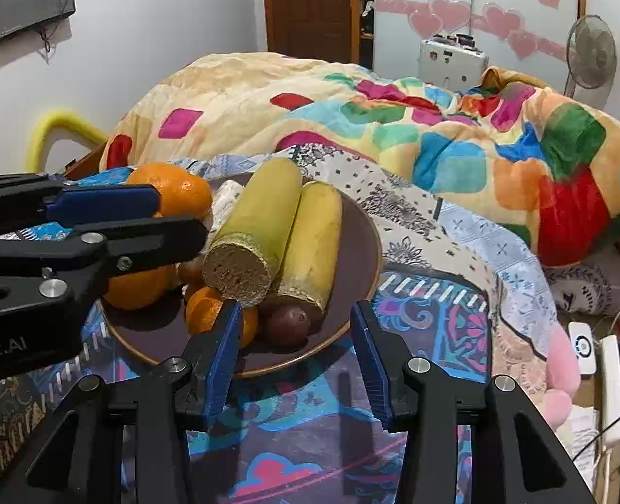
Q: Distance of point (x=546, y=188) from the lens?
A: 0.346 m or so.
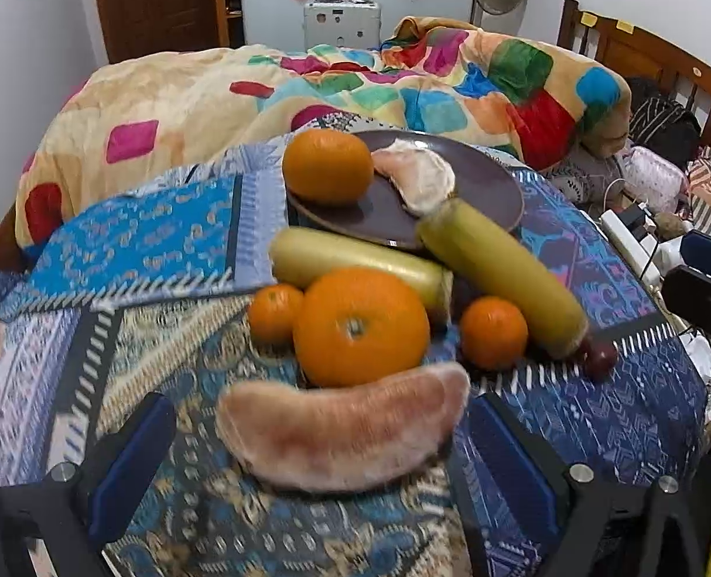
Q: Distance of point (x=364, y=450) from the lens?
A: 0.131 m or so.
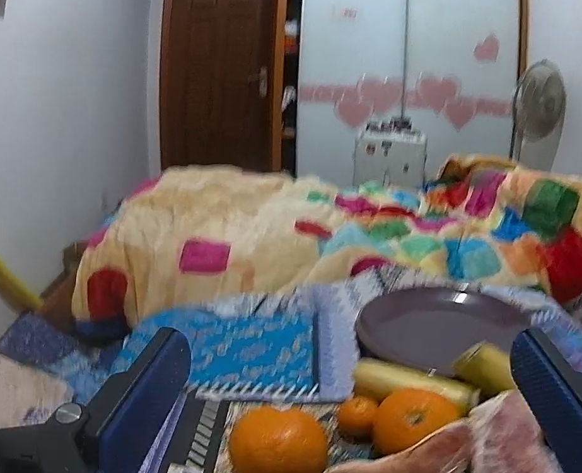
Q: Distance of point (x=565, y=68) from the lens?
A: 1.572 m or so.
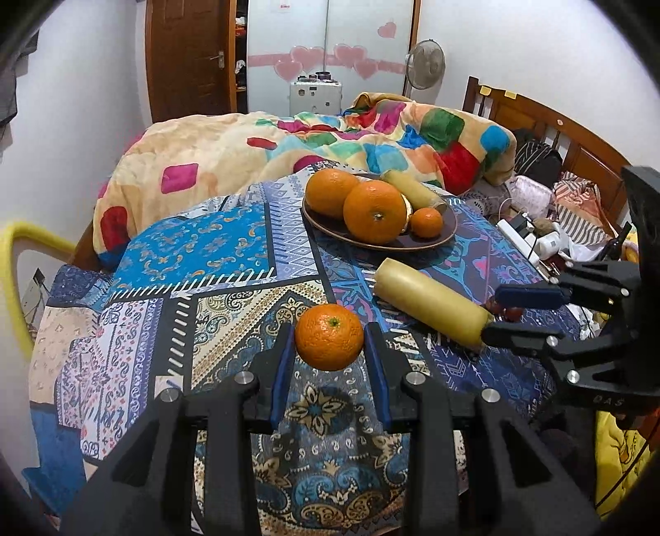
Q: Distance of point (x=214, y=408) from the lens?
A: 0.061 m or so.
